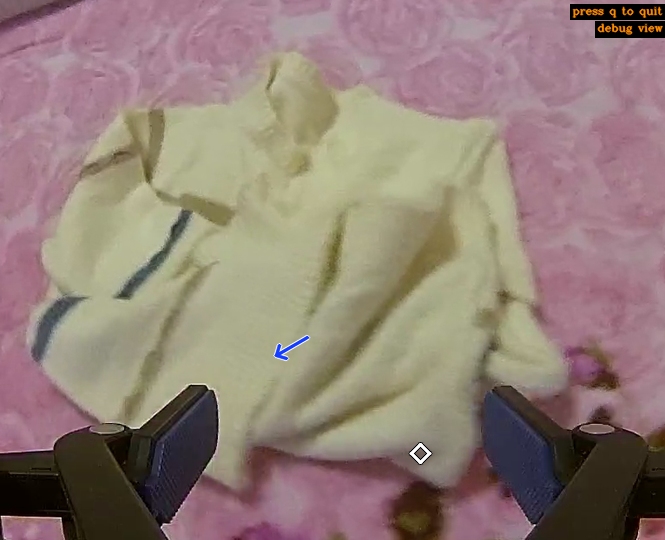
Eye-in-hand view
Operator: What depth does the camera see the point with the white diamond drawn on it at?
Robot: 42.2 cm
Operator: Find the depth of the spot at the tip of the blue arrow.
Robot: 47.0 cm
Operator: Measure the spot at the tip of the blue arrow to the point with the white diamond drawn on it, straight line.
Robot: 12.6 cm
